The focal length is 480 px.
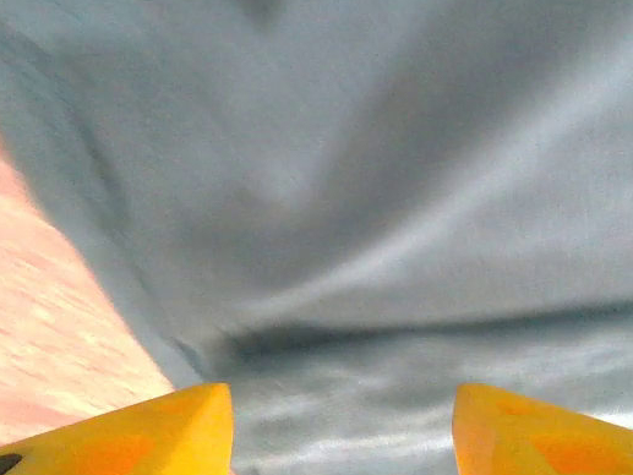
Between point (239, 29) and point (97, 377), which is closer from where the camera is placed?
point (239, 29)

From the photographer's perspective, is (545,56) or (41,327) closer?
(545,56)

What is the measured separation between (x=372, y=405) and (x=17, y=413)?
0.372ft

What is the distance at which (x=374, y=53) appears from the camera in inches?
3.71

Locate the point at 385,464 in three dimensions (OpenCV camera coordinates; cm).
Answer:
(2.5, 8.3, 17.6)

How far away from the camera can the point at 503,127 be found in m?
0.103

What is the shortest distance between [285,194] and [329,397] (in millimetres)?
74

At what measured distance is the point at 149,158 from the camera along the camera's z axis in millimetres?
107

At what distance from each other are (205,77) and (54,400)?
116 millimetres

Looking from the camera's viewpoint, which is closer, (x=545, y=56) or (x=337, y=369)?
(x=545, y=56)

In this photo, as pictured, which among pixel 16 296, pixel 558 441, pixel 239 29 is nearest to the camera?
pixel 558 441

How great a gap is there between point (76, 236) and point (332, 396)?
8.8cm

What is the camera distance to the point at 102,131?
0.103 metres

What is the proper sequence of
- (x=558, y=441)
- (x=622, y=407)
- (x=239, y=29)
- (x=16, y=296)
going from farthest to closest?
1. (x=622, y=407)
2. (x=16, y=296)
3. (x=239, y=29)
4. (x=558, y=441)

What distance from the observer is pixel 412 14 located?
0.090 metres

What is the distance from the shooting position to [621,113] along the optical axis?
0.332 feet

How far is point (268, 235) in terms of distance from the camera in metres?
0.119

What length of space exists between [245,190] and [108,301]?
2.03 inches

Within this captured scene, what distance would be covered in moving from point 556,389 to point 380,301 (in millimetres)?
72

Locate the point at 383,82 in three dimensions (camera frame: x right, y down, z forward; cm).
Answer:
(1.4, -3.2, 9.7)

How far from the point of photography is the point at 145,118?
101 millimetres

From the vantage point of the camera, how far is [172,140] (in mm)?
104

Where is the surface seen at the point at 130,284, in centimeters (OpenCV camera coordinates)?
(-4.8, 1.2, 12.7)
